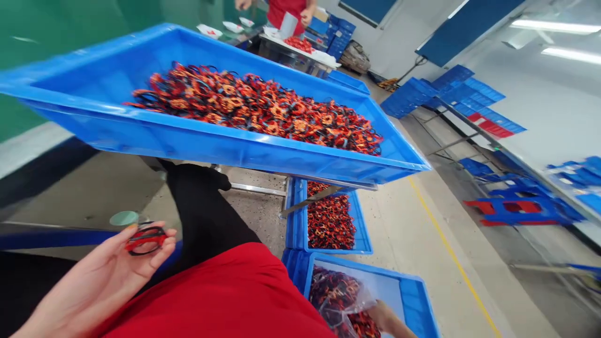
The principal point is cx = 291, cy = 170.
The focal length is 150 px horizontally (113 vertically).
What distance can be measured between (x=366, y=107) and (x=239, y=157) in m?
0.495

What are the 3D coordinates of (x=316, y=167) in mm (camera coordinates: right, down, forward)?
(54, -8, 316)

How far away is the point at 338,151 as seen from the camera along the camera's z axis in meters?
0.243

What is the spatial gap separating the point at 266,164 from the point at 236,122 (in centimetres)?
16.2

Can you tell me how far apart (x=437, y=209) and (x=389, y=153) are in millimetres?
2247

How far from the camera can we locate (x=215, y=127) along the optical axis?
0.186m

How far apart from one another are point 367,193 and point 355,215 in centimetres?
57.3

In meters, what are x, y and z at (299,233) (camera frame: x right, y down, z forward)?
(0.044, 0.446, 0.776)

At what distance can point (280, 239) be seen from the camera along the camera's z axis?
90.5cm

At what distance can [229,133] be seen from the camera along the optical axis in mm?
192

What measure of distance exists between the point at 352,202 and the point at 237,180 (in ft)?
2.808

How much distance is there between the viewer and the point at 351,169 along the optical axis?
0.326m

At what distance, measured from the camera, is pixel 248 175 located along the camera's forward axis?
1127 millimetres

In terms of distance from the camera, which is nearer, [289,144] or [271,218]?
[289,144]

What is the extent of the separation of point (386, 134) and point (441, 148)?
13.932ft

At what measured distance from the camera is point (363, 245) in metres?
0.818

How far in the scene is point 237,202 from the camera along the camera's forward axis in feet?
3.128

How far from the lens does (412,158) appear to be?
339mm

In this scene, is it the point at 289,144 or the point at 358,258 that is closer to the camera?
the point at 289,144

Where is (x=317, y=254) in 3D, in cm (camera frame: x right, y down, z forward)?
(11.7, 48.7, 64.0)

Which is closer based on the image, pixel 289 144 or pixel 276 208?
pixel 289 144
